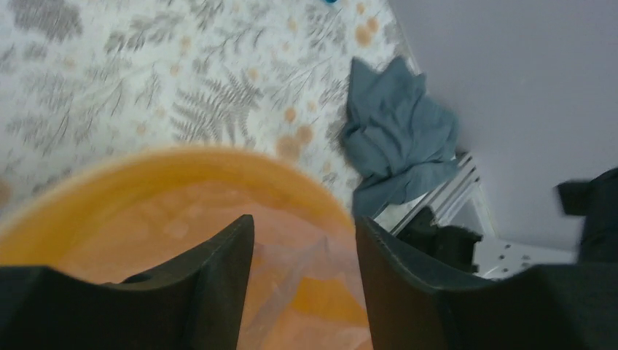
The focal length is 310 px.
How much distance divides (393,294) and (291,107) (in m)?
0.430

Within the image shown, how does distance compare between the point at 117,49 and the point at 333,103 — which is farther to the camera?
the point at 333,103

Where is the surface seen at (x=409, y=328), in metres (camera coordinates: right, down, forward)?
(0.023, 0.036, 0.074)

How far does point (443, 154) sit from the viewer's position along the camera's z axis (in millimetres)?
677

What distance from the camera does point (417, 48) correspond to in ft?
2.342

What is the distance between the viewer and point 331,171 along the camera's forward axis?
1.730ft

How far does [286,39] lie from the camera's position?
49.1cm

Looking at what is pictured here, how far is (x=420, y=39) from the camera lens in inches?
27.54

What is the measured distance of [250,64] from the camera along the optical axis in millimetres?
454

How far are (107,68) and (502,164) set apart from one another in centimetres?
78.3

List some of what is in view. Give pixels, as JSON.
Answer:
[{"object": "bag", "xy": [306, 262]}]

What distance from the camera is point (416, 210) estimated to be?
64.5 centimetres

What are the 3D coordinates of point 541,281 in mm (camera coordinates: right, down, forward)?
(28, 12, 37)

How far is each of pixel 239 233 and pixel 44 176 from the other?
31.5cm

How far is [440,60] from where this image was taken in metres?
0.696

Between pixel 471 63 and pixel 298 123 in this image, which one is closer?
pixel 298 123

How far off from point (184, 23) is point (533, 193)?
0.781 m

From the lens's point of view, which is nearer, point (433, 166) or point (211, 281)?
point (211, 281)
